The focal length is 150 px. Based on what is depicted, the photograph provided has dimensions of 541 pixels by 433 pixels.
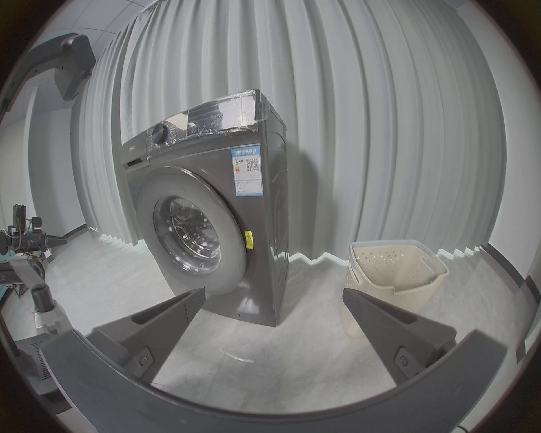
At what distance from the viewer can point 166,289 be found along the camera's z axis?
0.757 meters

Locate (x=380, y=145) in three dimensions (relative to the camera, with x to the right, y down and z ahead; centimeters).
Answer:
(60.4, -38.7, 63.5)

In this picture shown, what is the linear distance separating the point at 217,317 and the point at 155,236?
1.592 feet

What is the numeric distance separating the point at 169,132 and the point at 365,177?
2.985 feet

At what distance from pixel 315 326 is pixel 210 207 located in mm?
665

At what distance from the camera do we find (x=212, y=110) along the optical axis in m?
0.274

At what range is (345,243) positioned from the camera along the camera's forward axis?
0.907 meters

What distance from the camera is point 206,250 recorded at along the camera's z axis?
1.831 ft

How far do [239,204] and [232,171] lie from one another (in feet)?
0.262

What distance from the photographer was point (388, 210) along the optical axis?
2.509 feet

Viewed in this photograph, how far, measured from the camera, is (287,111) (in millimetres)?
676

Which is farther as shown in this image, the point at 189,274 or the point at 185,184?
the point at 189,274

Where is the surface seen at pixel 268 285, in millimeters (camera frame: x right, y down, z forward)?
(-9, 222, 441)

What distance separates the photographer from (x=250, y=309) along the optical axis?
0.524 meters

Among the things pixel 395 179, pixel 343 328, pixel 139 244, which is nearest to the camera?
pixel 343 328

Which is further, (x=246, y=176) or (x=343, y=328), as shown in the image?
(x=343, y=328)

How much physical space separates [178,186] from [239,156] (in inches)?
8.61

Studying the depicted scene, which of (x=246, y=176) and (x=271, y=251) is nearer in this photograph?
(x=246, y=176)

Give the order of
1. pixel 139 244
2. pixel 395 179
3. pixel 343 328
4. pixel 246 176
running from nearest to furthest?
pixel 246 176
pixel 343 328
pixel 395 179
pixel 139 244

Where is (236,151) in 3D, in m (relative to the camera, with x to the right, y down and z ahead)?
(-0.075, -0.142, 0.300)

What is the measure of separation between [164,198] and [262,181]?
1.124 feet

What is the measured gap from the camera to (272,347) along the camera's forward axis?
0.476 meters

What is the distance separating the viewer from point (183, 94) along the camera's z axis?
0.697m
